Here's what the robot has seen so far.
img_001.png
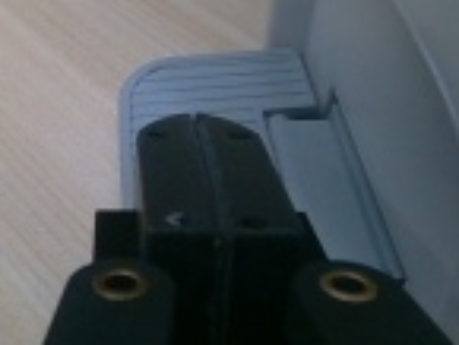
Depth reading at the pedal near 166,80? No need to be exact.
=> Somewhere near 5 inches.
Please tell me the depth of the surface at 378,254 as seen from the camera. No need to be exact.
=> Maybe 4 inches.
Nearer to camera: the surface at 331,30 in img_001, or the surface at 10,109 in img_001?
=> the surface at 331,30 in img_001
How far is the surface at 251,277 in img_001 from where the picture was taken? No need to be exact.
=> Approximately 3 inches.
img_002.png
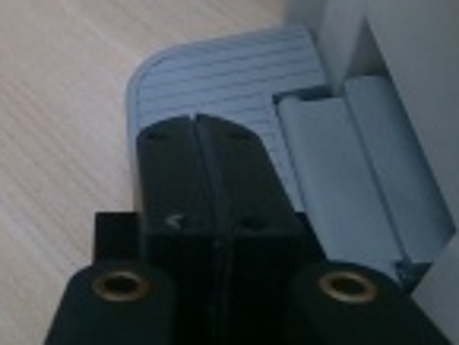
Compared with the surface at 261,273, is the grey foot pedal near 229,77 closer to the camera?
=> No.
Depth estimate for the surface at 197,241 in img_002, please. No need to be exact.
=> It's about 3 inches away.
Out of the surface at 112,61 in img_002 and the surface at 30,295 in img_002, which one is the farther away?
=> The surface at 112,61 in img_002 is further away.
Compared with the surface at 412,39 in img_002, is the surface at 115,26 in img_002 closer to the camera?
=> No.
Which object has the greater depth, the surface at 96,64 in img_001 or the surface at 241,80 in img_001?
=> The farther one is the surface at 96,64 in img_001.
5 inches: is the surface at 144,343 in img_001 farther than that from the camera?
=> No.
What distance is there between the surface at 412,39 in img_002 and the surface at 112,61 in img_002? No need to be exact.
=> 3 inches
